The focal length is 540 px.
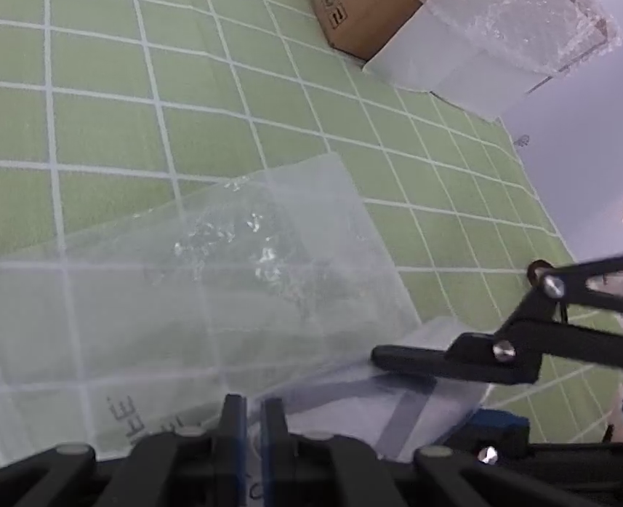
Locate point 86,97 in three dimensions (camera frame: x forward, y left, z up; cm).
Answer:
(20.3, 9.2, 6.6)

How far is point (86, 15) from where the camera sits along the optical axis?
0.226 metres

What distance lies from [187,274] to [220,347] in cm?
3.0

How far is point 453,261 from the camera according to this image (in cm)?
31.4

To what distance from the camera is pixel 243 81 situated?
273 mm

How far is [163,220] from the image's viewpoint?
0.199m

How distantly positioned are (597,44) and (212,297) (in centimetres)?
38.0

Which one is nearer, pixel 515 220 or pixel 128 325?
pixel 128 325

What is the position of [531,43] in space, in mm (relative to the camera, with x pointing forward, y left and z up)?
(362, -170, 159)

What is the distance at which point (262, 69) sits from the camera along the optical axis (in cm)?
29.0

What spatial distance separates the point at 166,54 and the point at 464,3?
0.195 m

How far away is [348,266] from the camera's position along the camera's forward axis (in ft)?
0.819

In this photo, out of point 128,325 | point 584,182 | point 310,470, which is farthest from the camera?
point 584,182

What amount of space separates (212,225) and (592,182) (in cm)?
108.0

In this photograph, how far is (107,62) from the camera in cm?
22.0

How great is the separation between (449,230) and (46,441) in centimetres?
26.2

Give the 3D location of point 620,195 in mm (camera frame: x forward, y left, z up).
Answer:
(1205, -792, 152)

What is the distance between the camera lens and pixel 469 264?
0.323 meters

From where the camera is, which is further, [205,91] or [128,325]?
[205,91]

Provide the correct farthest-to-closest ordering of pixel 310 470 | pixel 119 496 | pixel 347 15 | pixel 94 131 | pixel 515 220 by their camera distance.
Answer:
pixel 515 220, pixel 347 15, pixel 94 131, pixel 310 470, pixel 119 496

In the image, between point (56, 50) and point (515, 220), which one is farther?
point (515, 220)

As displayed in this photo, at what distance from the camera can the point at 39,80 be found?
0.192 meters

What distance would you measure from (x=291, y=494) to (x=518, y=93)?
1.414ft
